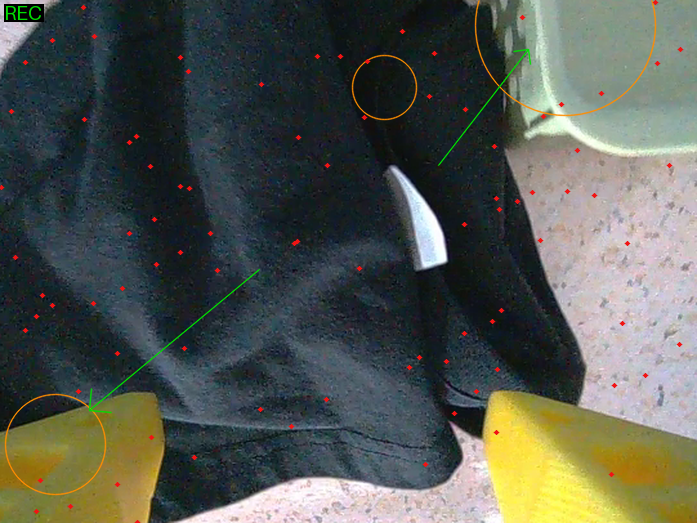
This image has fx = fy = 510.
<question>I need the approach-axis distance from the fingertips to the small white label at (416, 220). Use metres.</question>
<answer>0.063 m or so.</answer>
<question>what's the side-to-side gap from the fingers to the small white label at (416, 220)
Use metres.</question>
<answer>Just about 0.027 m to the right.</answer>
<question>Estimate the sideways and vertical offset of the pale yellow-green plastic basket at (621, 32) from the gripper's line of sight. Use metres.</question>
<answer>0.114 m to the right and 0.056 m up to line up with the pale yellow-green plastic basket at (621, 32).</answer>
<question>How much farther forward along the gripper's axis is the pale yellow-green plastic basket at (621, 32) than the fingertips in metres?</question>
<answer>0.134 m.</answer>
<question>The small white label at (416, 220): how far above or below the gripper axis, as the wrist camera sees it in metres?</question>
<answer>0.011 m up.</answer>
